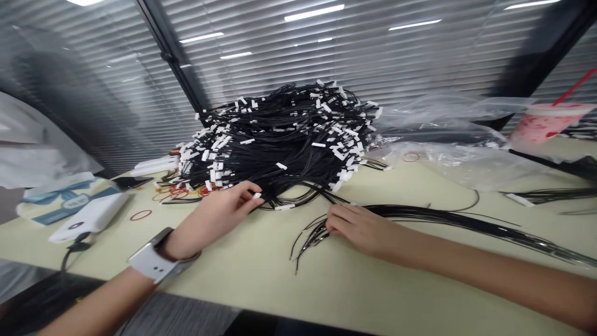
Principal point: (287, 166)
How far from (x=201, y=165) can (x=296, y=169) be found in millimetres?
277

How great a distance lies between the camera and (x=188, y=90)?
0.544 meters

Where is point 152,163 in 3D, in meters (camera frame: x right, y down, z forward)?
(-0.520, -0.017, 0.567)

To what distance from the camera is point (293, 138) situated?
0.364m

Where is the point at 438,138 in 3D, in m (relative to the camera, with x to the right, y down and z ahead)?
(0.425, -0.106, 0.411)

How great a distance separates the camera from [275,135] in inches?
15.31

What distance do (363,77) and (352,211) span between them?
598 mm

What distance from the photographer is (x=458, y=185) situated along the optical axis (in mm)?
303

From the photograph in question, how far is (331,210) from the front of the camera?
0.227 m

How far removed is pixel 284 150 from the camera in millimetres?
363

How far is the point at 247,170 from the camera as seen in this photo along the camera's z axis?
0.332 metres

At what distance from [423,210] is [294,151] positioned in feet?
0.935

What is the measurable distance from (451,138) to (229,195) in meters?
0.593

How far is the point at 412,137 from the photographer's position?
41.5 cm

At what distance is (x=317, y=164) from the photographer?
360 millimetres

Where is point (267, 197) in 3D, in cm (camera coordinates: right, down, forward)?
(-4.4, 9.0, 32.8)

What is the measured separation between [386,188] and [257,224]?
279mm

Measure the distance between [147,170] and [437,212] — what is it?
815mm
